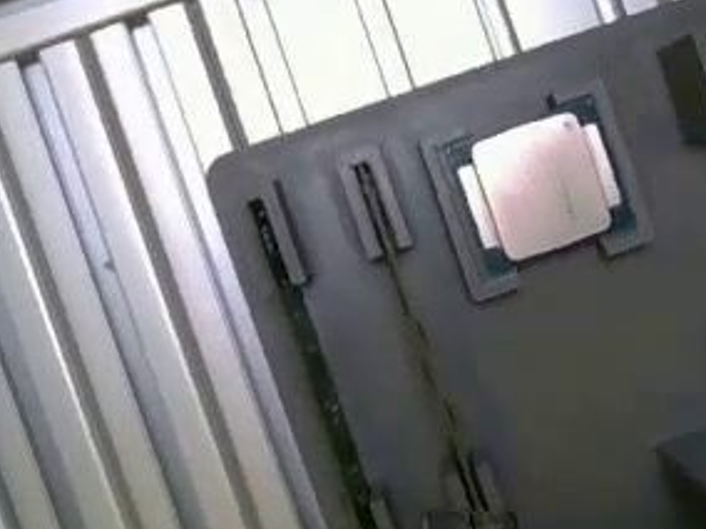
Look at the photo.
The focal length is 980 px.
How far is the silver processor chip seen at (543, 187) from where the picture was taken, in cm?
=> 32.1
What depth does the camera see point (453, 217) at, in cm?
=> 32.3
Compute the depth of the ram seen at (319, 383) in camera coordinates. (in cm)
=> 33.5
what is distance between point (45, 366) and the silver processor chip seen at (543, 187)
(in cm)
=> 18.1
Would point (135, 8) be more than 40 cm from the camera in this shot? Answer yes or no.
=> no
So how far away from us is point (16, 157) in this picture, in cm?
=> 34.3
